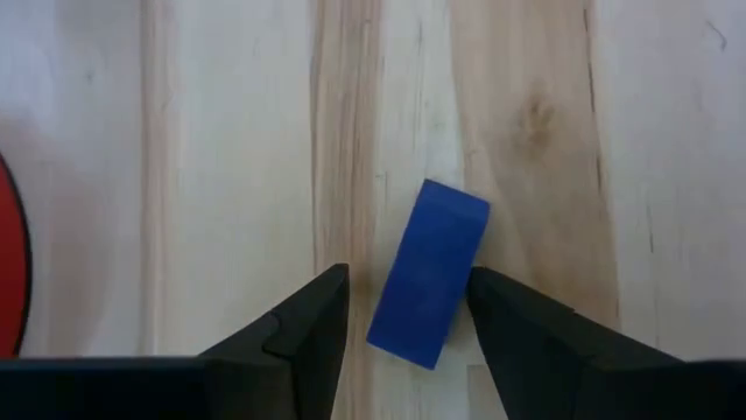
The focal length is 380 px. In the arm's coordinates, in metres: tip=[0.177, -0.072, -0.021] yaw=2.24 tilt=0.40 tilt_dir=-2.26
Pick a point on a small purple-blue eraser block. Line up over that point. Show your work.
Small purple-blue eraser block: pixel (428, 272)
Going straight down, the gripper lands at: (410, 280)
Offset right in the picture ≈ 0.005 m
Offset up in the picture ≈ 0.005 m
Picture right, in the arm's axes = (cos(yaw), sin(yaw)) = (cos(2.24), sin(2.24)) = (-0.620, 0.784)
Picture up, in the arm's axes = (-sin(yaw), cos(yaw)) = (-0.784, -0.620)
Move = offset right × picture right + offset up × picture up = 0.005 × (-0.620, 0.784) + 0.005 × (-0.784, -0.620) = (-0.007, 0.001) m
Goal = tip + move = (0.177, -0.072) + (-0.007, 0.001) = (0.170, -0.071) m
Distance to move = √((-0.007)² + 0.001²) = 0.007 m
Lined up before moving (within 0.02 m)? 0.007 < 0.02, so yes
